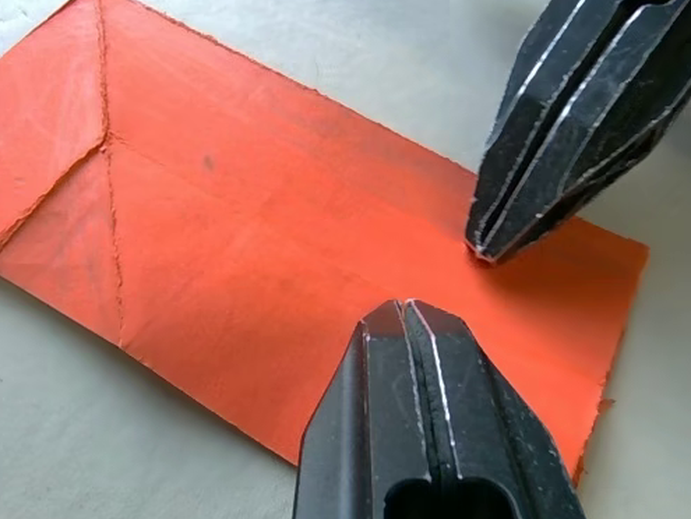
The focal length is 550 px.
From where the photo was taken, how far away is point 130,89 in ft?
0.408

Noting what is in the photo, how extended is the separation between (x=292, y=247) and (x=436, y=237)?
29 mm

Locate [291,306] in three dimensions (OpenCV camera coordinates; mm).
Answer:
(-10, 9, 102)

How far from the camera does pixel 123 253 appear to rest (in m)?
0.101

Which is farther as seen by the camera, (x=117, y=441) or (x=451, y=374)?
(x=117, y=441)

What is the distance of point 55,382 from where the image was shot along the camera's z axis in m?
0.097

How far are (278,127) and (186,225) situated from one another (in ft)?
0.107

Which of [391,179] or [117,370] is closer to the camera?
[117,370]

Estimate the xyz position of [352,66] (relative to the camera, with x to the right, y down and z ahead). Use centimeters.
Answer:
(0.2, -4.7, 13.7)

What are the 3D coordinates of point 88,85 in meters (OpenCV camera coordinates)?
(-0.057, -0.038, 0.124)

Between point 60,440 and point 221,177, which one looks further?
point 221,177

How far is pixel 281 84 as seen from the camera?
0.132 m

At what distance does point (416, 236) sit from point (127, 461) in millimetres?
68

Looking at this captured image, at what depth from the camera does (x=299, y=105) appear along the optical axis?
0.129 meters

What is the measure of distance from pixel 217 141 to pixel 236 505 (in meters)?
0.075

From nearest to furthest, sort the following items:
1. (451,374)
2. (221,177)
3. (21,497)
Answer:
(451,374) < (21,497) < (221,177)

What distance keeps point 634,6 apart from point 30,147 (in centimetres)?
11.8

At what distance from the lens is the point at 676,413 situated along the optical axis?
0.100 metres

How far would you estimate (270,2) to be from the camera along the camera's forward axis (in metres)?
0.147

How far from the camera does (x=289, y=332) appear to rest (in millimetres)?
100

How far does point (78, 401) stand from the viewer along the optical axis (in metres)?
0.095

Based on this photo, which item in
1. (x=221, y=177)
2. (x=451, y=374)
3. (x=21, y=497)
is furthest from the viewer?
(x=221, y=177)

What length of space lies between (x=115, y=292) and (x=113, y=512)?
0.121ft
